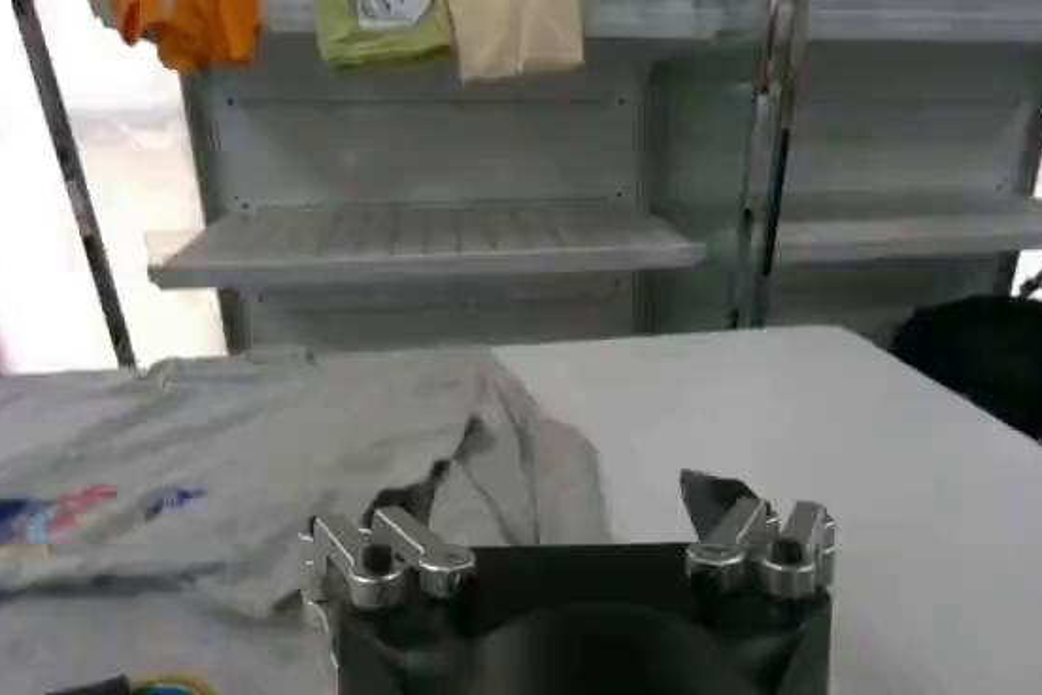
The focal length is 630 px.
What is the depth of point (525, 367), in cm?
49.2
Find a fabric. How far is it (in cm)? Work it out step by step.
Pixel: (353, 44)
Edge pixels: (318, 33), (450, 33)
Apparent span = 450 - 318 = 132 px
Actual span ≈ 18.3 cm
Distance = focal length · actual span / apparent span = 630 · 18.3 / 132 = 87.3 cm
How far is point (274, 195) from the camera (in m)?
1.30
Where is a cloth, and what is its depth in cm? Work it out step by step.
Pixel: (202, 33)
Edge pixels: (123, 36), (257, 36)
Apparent span = 257 - 123 = 134 px
Actual span ≈ 17.7 cm
Distance = focal length · actual span / apparent span = 630 · 17.7 / 134 = 83.2 cm
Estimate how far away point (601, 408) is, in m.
0.43
